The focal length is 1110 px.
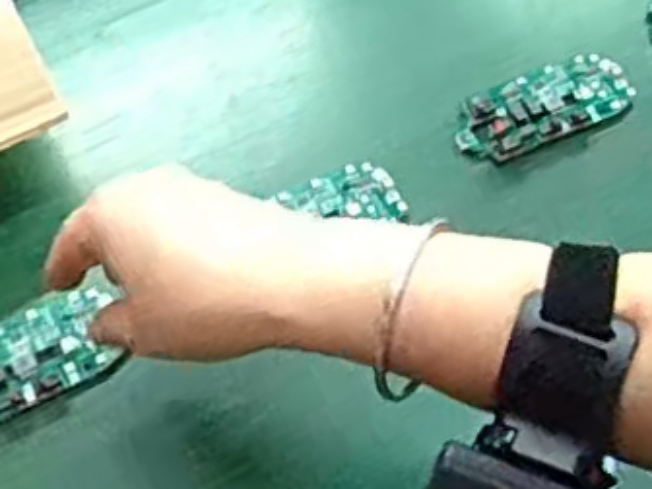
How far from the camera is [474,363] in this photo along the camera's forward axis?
13.47 inches

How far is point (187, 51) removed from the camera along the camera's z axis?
0.62 m

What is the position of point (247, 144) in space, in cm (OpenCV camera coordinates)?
(-4.1, -5.3, 58.9)

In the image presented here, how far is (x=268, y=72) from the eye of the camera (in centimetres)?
61.4

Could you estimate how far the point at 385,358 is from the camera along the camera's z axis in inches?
13.89

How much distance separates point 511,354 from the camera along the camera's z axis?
1.104ft

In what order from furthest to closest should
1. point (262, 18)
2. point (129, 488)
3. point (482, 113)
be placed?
point (262, 18)
point (482, 113)
point (129, 488)

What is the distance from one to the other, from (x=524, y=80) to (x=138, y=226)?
270mm

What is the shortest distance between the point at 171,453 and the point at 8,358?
0.09 m

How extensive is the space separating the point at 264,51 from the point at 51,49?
0.381 ft

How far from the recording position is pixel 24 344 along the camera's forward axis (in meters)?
0.52

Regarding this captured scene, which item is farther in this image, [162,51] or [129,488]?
[162,51]

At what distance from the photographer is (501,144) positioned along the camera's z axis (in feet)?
1.82

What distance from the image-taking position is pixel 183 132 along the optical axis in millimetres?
590

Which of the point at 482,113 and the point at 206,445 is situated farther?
the point at 482,113

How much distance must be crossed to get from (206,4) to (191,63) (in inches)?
1.85

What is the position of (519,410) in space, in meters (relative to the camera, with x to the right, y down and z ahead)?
(0.060, 0.051, 0.343)

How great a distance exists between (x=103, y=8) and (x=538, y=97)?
0.825 feet

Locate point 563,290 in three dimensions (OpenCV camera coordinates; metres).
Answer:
(0.072, 0.014, 0.333)

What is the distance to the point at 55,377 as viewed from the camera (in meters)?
0.50

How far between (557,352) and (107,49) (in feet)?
1.23

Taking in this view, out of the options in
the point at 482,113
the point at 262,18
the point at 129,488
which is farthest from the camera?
the point at 262,18
